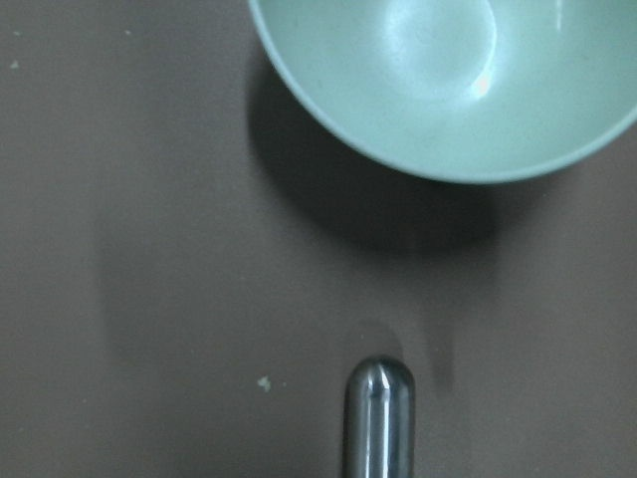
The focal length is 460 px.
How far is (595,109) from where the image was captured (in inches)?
5.58

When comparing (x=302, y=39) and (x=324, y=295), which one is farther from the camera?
(x=324, y=295)

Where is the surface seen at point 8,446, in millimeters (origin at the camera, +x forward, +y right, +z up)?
(181, -123, -83)

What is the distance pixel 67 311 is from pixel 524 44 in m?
0.207

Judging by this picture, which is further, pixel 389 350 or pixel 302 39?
pixel 389 350

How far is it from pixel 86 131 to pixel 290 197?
85mm

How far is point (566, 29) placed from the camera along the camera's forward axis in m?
0.166

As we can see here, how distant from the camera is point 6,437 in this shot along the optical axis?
0.595ft

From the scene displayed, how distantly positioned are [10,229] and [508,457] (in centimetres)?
21.9

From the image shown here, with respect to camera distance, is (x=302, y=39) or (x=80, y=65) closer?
(x=302, y=39)

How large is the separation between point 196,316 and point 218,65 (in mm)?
100

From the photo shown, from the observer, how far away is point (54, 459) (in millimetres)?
182

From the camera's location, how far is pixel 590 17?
0.158m

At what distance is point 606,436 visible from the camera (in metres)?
0.188

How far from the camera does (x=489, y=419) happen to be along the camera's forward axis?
18.7cm

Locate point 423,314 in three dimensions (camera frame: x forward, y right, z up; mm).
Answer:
(186, 42, -31)

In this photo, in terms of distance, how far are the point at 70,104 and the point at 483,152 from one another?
0.517ft

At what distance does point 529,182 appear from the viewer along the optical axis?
18.7cm

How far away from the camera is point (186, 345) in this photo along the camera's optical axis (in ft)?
0.601

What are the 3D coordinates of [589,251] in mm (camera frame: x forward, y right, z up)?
(188, 110, -6)

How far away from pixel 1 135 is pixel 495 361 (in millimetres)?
217
